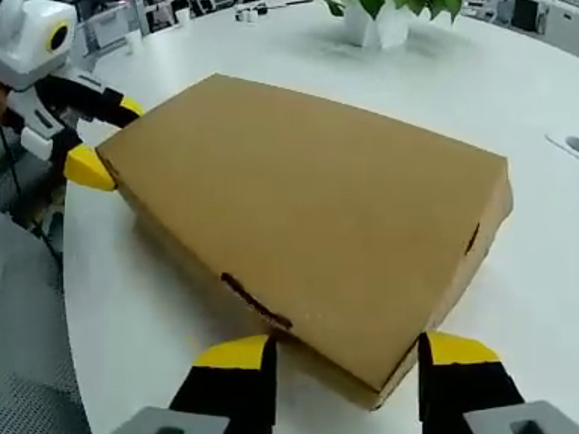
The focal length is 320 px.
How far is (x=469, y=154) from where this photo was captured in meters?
0.161

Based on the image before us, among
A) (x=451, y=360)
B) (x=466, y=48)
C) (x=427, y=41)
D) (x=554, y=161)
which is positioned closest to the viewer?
(x=451, y=360)

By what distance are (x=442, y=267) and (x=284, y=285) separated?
65 millimetres

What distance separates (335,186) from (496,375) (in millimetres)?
118

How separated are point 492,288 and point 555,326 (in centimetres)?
6.1

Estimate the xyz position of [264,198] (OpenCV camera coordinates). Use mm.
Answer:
(-13, -10, 164)

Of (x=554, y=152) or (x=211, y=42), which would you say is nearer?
(x=554, y=152)

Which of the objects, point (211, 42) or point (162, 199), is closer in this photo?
point (162, 199)

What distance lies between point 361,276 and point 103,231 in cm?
30.7

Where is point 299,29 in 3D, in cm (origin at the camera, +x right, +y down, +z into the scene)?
(1.0, -51.6, 77.1)

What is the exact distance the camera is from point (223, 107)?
249mm

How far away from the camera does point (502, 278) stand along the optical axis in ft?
0.651

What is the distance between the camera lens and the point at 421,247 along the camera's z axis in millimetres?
126

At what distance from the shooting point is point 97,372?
0.660 ft

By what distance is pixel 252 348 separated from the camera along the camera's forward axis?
10.0 cm

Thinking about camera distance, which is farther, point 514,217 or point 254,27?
point 254,27

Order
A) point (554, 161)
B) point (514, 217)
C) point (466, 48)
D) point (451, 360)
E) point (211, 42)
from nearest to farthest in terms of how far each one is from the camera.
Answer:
point (451, 360) < point (514, 217) < point (554, 161) < point (466, 48) < point (211, 42)

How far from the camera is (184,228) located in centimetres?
15.8

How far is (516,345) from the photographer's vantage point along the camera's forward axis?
161 mm

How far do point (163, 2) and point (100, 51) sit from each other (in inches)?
141.43

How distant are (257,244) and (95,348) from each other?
0.196 metres

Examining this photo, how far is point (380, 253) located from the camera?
12.8 cm

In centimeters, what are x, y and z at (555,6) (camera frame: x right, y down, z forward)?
(220.6, -183.0, 154.1)
